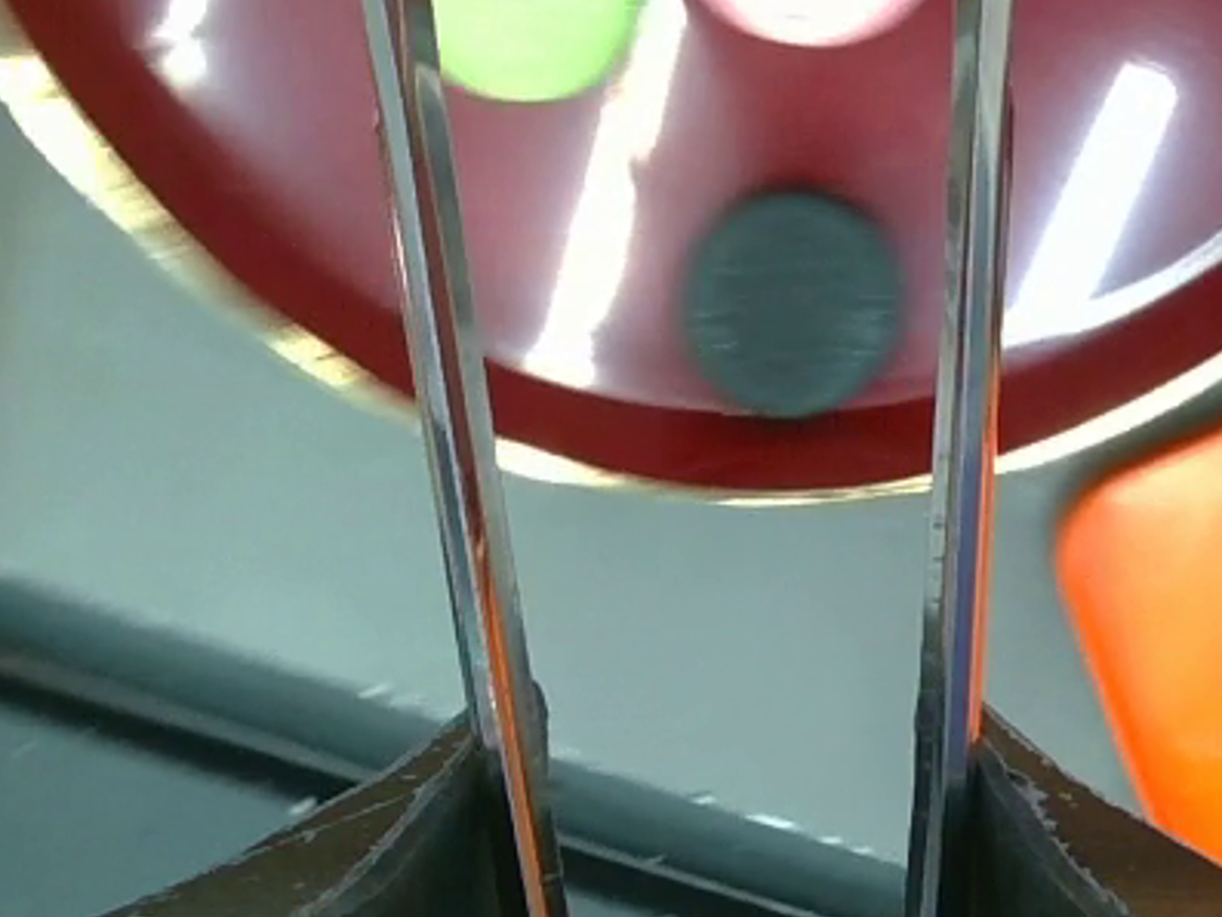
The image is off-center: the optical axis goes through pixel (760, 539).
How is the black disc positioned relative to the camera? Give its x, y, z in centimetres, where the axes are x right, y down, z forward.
[0.6, -4.9, 23.4]
